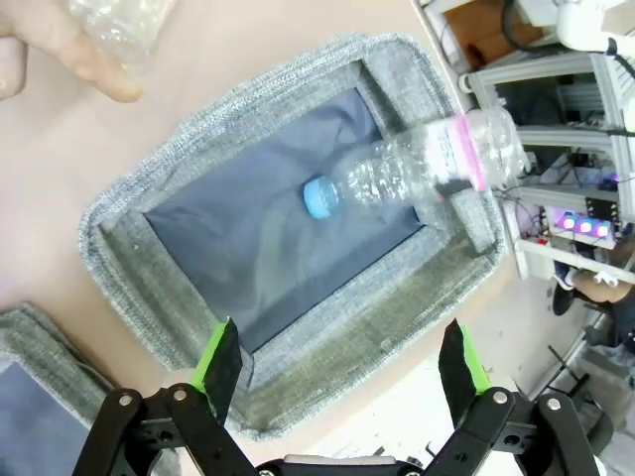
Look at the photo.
Range to point <250, 342>?
Answer: Around 0.330m
Depth estimate for point <349, 133>, please.
Answer: Around 0.324m
What's the camera depth reading for point <143, 313>?
Answer: Around 0.235m
Could you estimate how far point <119, 361> is from the camera?
Answer: Around 0.275m
How far away from the viewer does point <97, 134> sit?
Answer: Around 0.240m
Estimate how far from the lens point <73, 370> is.
Answer: Around 0.239m
How far into the scene is point <98, 183>, counting from the camera?
Answer: Around 0.248m
